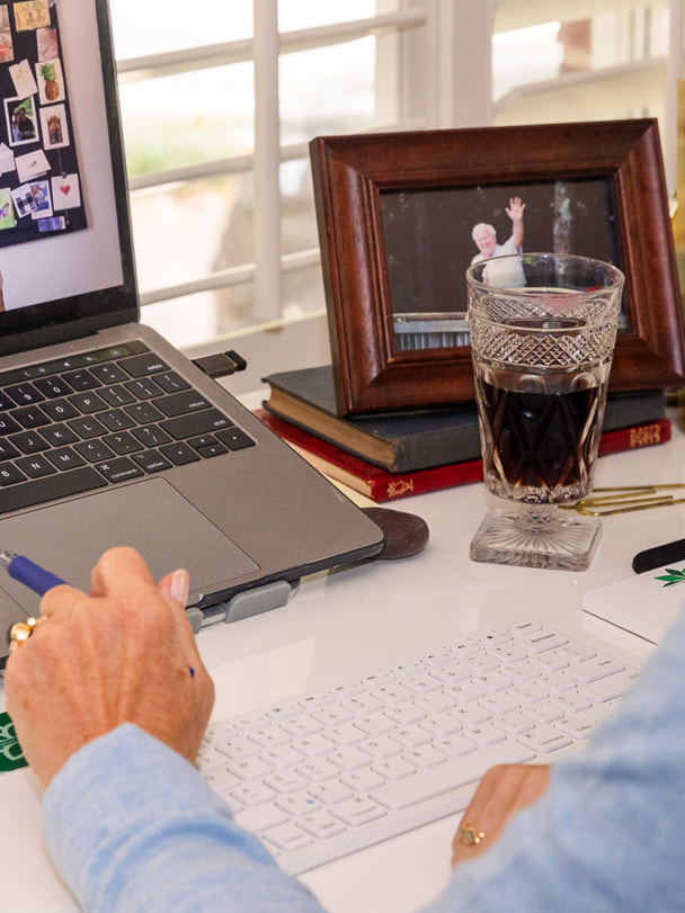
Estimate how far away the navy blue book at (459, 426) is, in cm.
125.8
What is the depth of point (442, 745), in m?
0.905
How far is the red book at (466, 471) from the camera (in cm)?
125.8
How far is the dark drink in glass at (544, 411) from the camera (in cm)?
114.5
